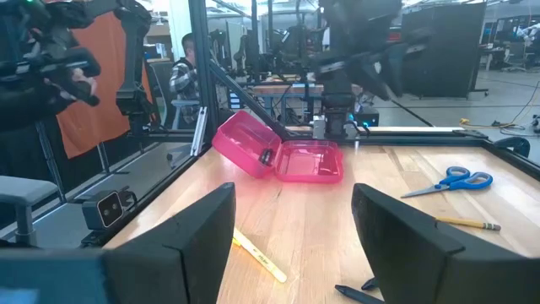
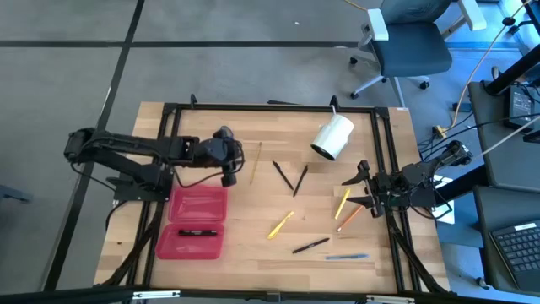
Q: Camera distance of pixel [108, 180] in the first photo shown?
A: 256 centimetres.
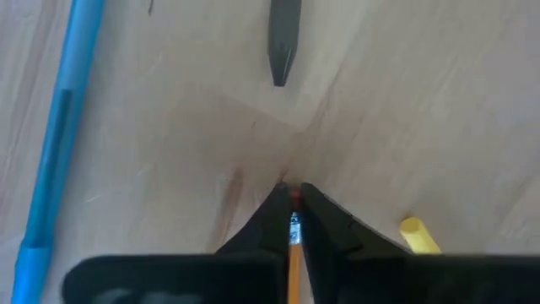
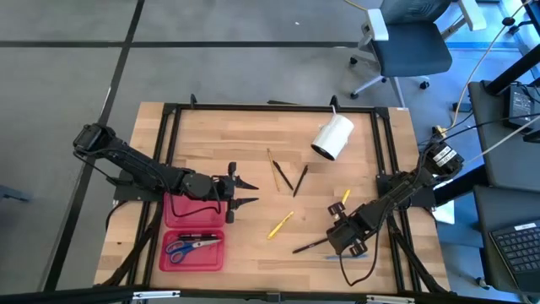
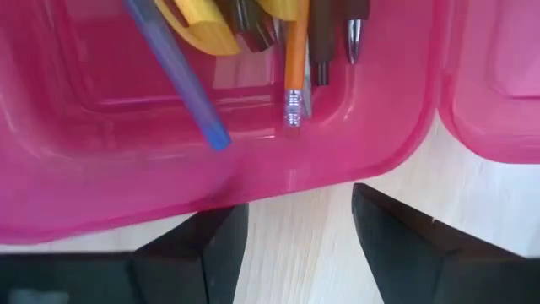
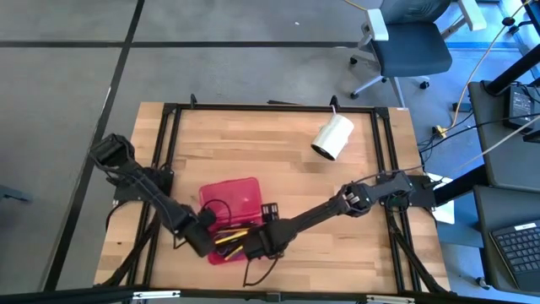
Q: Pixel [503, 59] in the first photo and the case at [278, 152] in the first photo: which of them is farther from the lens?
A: Pixel [503, 59] in the first photo is more distant.
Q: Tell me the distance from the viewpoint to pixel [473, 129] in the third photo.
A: That's 10 centimetres.
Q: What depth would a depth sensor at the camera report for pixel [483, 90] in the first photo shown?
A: Estimated at 457 centimetres.
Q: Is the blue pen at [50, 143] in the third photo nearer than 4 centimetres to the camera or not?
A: nope
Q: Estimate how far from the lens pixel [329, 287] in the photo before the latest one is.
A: That's 15 centimetres.
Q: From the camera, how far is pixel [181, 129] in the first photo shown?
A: About 85 centimetres.
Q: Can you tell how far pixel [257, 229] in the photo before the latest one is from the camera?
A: Roughly 12 centimetres from the viewpoint.
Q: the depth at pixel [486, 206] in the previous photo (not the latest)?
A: It's about 17 centimetres away.
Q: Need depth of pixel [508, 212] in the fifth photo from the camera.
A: Looks like 18 centimetres.
